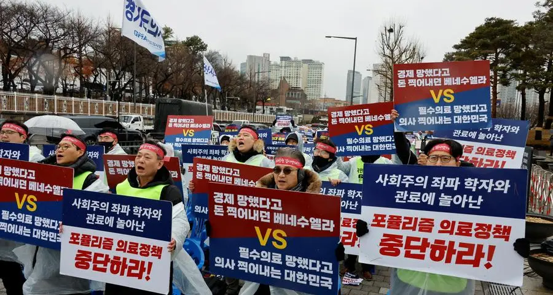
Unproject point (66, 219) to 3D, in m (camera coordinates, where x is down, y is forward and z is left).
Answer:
(0.56, 3.12, 1.62)

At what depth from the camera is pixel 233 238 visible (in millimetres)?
2982

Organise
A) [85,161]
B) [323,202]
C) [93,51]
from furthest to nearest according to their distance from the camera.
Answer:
1. [93,51]
2. [85,161]
3. [323,202]

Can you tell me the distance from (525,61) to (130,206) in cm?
3240

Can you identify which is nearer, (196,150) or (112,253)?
(112,253)

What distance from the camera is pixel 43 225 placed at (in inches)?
134

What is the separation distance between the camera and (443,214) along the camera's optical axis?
2768mm

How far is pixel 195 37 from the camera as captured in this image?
56.5 m

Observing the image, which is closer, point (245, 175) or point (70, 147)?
point (70, 147)

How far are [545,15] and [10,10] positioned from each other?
3590 cm

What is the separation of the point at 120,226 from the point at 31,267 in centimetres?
118

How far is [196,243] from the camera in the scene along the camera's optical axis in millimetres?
4902

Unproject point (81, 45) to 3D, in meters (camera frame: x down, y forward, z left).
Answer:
(-8.15, 32.09, 15.49)

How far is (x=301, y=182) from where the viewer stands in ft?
10.7

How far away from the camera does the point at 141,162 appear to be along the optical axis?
3195 mm

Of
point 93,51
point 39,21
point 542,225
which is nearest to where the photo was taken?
point 542,225

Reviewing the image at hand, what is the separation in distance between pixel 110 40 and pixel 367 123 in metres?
33.5

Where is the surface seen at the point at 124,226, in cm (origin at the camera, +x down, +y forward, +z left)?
(58, 298, 112)

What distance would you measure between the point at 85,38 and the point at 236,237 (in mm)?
34570

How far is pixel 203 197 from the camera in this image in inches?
194

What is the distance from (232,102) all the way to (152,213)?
220 feet

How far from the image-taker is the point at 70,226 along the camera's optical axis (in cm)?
311

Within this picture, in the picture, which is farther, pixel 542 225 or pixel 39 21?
pixel 39 21
